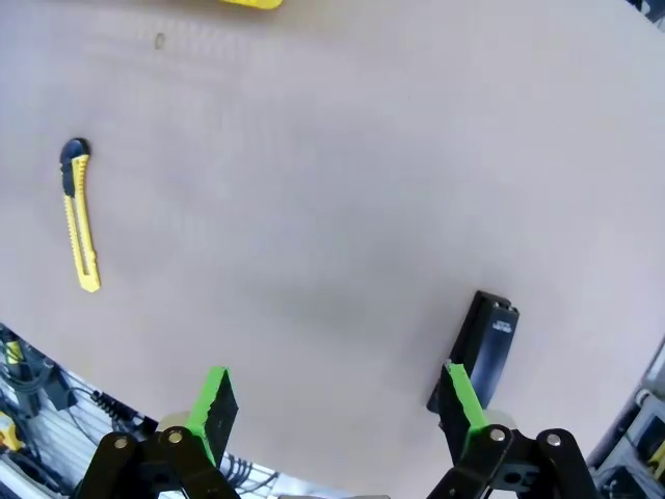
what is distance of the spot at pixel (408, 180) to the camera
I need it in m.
0.282 m

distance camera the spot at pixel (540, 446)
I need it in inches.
3.3 in

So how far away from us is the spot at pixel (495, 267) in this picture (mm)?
293 mm

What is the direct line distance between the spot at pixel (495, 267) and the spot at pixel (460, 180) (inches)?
3.1 in

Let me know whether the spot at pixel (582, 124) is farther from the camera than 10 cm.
yes

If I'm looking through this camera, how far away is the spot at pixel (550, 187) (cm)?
27.7 cm

